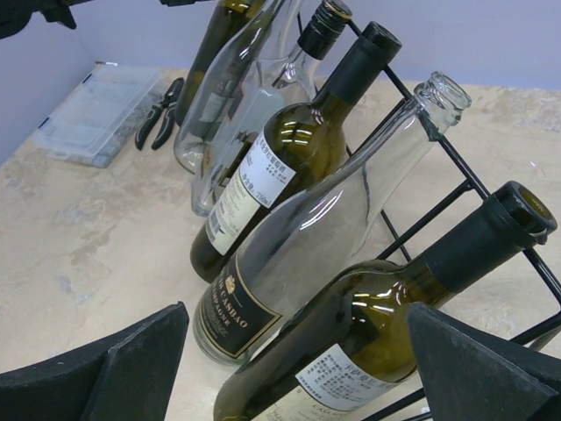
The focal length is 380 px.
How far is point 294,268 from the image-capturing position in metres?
0.276

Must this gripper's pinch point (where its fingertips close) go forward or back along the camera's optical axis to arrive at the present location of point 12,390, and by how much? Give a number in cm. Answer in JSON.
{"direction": "back", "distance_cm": 8.6}

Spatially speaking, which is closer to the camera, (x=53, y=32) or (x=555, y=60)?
(x=555, y=60)

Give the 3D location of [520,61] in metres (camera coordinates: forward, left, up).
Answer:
(0.504, -0.330, 0.205)

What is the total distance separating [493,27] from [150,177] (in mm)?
522

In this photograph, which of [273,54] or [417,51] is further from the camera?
[417,51]

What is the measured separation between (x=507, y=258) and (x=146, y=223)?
46.3 cm

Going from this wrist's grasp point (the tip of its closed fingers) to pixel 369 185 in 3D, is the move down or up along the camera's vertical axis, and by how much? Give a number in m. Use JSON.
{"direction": "up", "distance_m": 0.054}

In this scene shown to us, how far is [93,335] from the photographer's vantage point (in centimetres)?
44.9

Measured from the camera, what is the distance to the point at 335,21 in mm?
321

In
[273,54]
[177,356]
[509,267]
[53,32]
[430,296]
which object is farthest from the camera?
[53,32]

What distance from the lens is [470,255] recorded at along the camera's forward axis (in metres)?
0.175

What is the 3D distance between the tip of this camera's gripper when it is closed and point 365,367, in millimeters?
85

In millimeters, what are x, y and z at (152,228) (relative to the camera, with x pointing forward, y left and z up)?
(523, 171, -24)

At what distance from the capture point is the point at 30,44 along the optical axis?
28.65 inches

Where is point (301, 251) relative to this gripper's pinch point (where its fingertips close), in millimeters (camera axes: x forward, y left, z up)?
(126, -9, 9)

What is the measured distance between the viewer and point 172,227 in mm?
515

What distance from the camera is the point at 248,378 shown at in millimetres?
281

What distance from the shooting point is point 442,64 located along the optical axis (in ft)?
1.811

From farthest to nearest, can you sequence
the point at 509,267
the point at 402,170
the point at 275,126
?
1. the point at 509,267
2. the point at 275,126
3. the point at 402,170

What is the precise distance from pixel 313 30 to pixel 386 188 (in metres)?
0.169

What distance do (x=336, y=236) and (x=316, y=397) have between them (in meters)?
0.103

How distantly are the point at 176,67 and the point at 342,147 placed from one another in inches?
21.81

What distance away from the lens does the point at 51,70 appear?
770mm

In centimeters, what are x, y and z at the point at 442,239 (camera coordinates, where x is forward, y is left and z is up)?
(18.9, -8.2, -1.5)

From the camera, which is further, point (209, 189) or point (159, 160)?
point (159, 160)

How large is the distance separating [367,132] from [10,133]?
0.644 meters
